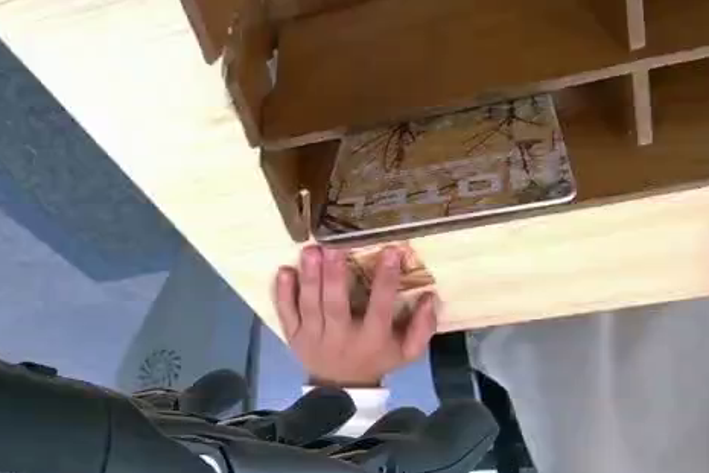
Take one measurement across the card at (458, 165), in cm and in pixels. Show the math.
Actual size ≈ 5.5 cm
Endpoints: (327, 190), (565, 146)
Apparent size = √((565 − 327)² + (190 − 146)²) = 242 px
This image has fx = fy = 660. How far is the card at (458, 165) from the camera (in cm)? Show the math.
Depth = focal length × actual size / apparent size = 660 × 5.5 / 242 = 15.0 cm
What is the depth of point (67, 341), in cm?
219.8
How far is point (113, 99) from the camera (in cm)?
34.0
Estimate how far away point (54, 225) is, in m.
1.650
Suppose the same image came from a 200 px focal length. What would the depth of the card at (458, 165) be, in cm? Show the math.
Depth = focal length × actual size / apparent size = 200 × 5.5 / 242 = 4.5 cm
